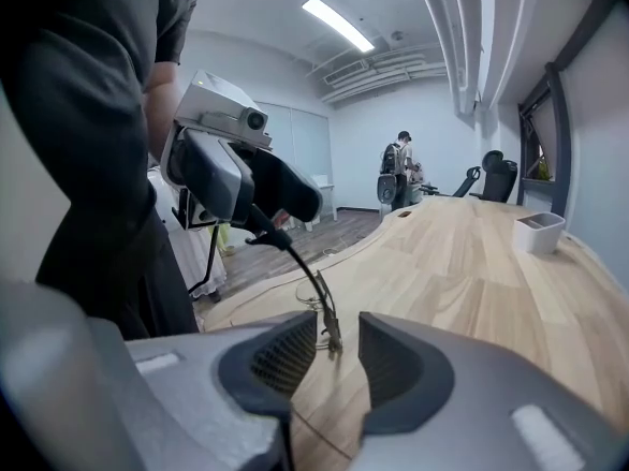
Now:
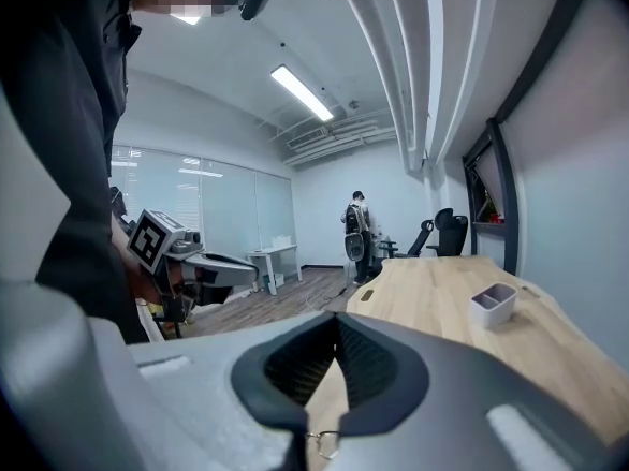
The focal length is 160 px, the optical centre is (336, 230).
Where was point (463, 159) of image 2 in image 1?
[518, 107]
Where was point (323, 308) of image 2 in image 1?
[354, 246]
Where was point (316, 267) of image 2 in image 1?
[351, 210]
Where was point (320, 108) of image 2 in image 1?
[359, 39]
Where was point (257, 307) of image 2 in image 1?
[294, 240]
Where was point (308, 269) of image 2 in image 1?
[343, 211]
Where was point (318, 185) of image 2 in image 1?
[357, 123]
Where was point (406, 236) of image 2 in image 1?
[449, 183]
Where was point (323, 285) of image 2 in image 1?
[358, 226]
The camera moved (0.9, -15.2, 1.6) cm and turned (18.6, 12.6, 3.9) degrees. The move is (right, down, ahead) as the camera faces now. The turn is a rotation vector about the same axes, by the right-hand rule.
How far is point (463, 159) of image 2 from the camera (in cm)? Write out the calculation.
Same point in image 1: (518, 107)
Lens distortion: too large to triangulate
Depth by eye ≈ 184.0 cm
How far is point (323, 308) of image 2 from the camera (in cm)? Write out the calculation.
Same point in image 1: (354, 246)
Lens distortion: small
Corrected for the turn = (354, 246) rotated by (-18.6, -12.6, -3.9) degrees = (321, 302)
Parallax in y = 302 − 308 = -6 px, too small to triangulate
Depth by eye ≈ 210.0 cm
